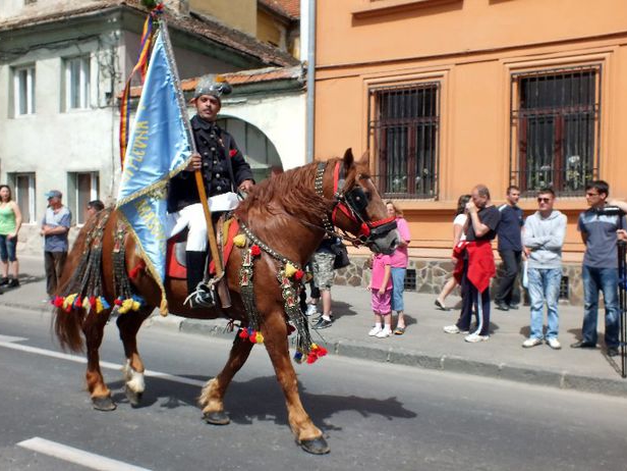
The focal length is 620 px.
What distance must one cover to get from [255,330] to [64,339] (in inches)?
83.6

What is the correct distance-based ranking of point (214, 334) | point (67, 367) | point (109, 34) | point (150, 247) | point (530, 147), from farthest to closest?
1. point (109, 34)
2. point (530, 147)
3. point (214, 334)
4. point (67, 367)
5. point (150, 247)

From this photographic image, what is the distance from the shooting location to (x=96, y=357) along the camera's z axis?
17.7 feet

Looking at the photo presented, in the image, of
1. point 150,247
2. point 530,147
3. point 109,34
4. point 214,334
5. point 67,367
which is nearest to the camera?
point 150,247

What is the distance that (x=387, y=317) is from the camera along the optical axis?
28.0 ft

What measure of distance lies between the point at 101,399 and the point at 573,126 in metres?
9.50

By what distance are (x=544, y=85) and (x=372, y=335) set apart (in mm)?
6322

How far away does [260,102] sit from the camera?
1422 centimetres

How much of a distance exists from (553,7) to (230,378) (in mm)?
9566

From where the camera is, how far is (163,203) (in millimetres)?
4885

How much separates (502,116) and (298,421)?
29.3 ft

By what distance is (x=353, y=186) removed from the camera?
4.33 m

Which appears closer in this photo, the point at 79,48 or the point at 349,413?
the point at 349,413

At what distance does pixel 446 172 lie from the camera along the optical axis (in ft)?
40.1

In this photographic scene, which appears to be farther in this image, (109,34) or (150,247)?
(109,34)

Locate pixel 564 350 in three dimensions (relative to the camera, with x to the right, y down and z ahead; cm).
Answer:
(307, 140, 758)

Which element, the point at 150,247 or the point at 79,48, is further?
the point at 79,48

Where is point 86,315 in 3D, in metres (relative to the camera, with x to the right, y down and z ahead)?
(-2.04, 0.72, 5.55)

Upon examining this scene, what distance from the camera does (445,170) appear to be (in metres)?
12.2

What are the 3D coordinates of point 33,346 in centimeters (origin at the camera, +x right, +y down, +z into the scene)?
(-347, 137, 766)

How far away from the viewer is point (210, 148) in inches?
198

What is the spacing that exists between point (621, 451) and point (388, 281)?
427 centimetres

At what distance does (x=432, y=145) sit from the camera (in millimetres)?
12512
